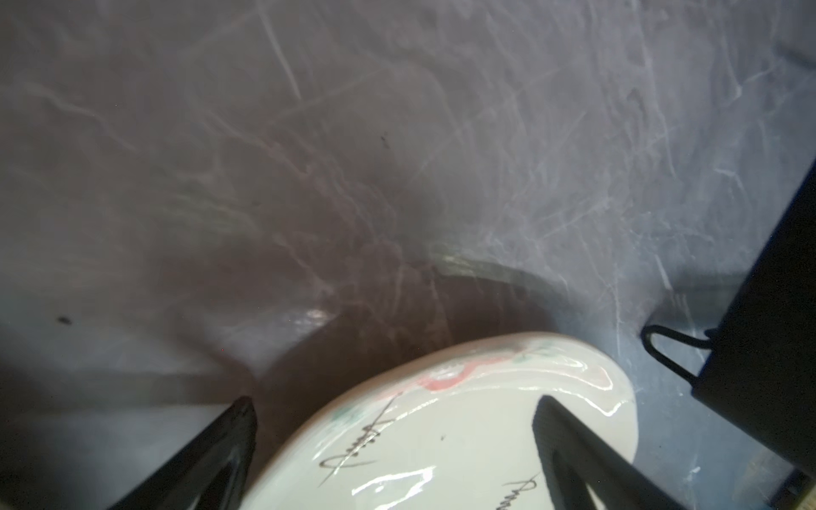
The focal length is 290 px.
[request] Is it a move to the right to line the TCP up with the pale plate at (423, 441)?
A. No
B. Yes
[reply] B. Yes
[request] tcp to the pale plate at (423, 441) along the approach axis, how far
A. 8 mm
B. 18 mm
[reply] B. 18 mm
